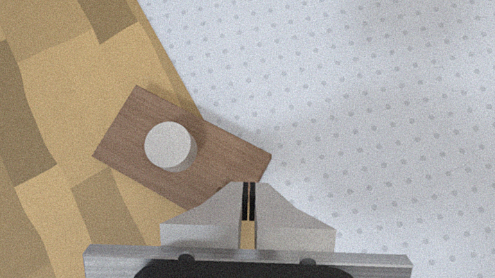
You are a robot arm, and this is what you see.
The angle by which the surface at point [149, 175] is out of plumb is 90 degrees.
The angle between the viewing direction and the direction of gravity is 14 degrees.
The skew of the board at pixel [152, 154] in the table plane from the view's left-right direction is 28 degrees.
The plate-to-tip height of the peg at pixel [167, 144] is 0.019m.
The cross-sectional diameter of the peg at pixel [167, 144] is 0.028m.
